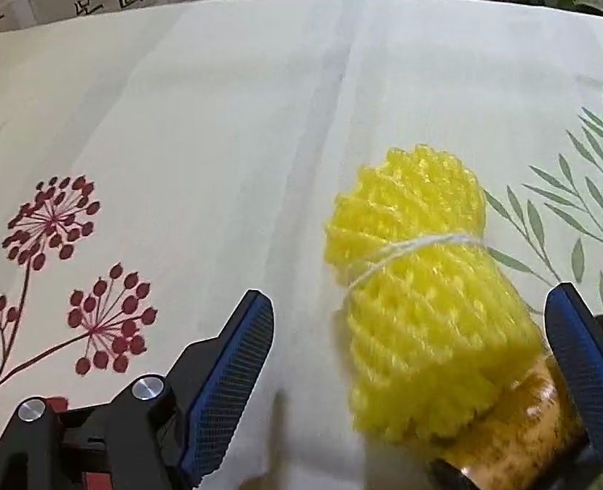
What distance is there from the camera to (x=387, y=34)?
23.5 cm

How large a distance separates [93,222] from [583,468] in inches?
7.92

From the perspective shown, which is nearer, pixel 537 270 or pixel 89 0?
pixel 537 270

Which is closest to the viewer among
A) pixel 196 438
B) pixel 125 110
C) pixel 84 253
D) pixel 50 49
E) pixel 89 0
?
pixel 196 438

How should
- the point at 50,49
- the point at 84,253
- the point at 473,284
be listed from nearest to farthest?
the point at 473,284 < the point at 84,253 < the point at 50,49

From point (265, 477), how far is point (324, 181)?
0.113m

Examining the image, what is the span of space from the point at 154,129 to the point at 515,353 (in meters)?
0.189

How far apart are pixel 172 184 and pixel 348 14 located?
6.19 inches

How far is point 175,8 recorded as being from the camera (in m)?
0.286

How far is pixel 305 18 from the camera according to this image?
254 millimetres

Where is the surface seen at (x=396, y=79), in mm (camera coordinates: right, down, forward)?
(46, -83, 210)

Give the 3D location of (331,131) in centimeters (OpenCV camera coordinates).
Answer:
(1.3, -5.0, 19.4)

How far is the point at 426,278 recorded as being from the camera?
0.330 feet

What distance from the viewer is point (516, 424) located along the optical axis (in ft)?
0.318

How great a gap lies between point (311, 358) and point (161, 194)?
0.096m

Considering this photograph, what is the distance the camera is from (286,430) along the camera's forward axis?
5.01 inches

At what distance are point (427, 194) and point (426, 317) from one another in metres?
0.034

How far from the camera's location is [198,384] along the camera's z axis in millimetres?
85

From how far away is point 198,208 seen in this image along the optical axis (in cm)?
17.9

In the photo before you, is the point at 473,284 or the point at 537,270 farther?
the point at 537,270

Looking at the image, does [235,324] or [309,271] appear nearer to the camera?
[235,324]

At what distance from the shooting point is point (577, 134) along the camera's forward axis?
6.90 inches

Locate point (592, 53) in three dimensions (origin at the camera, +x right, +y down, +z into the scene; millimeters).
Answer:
(173, -115, 210)
